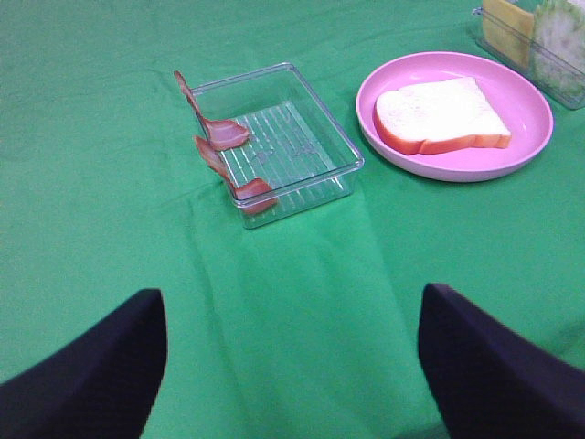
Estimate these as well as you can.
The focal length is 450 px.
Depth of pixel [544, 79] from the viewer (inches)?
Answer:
About 22.3 in.
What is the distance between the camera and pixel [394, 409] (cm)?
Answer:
About 33.3 cm.
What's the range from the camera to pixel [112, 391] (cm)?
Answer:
About 8.8 cm.
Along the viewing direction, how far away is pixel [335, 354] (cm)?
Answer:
About 36.1 cm.
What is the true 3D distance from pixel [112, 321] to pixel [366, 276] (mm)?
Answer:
About 329 mm.
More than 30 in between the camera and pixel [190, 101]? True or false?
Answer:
False.
